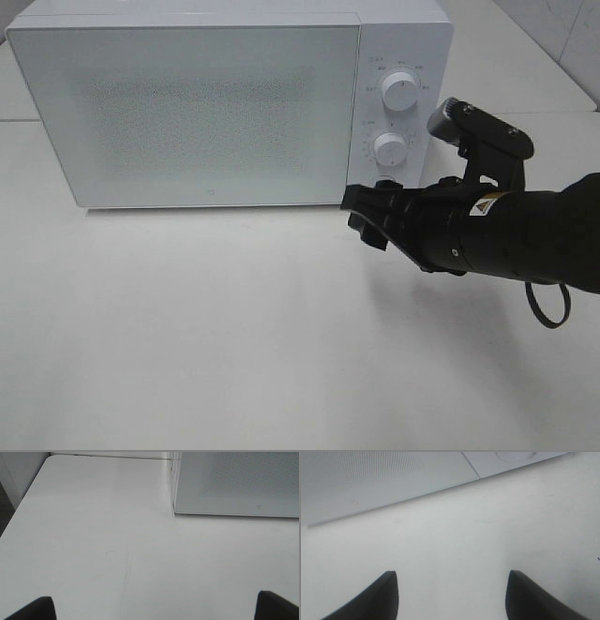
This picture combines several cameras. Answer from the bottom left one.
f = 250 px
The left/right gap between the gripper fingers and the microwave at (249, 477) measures 17.1 cm to the right.
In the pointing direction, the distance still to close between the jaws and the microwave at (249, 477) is 36.6 cm.
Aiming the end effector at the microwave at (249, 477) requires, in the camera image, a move up.
